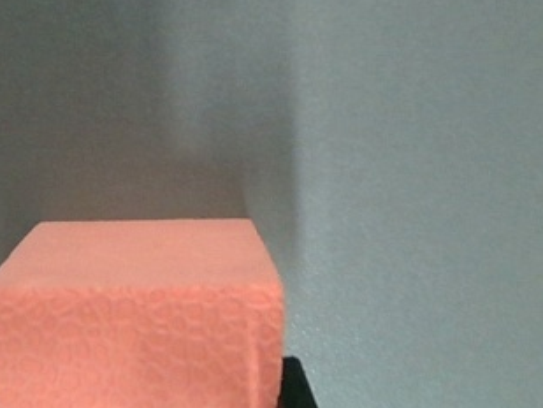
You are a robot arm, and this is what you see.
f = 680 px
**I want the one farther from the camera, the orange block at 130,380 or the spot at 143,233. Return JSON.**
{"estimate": "spot at 143,233"}

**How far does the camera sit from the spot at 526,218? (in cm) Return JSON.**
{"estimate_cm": 20.9}

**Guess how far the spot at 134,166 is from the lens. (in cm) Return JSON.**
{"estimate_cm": 18.8}

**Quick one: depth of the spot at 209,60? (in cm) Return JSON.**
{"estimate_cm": 18.7}

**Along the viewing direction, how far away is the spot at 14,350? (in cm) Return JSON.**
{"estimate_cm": 12.4}

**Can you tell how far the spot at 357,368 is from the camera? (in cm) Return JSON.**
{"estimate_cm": 20.8}

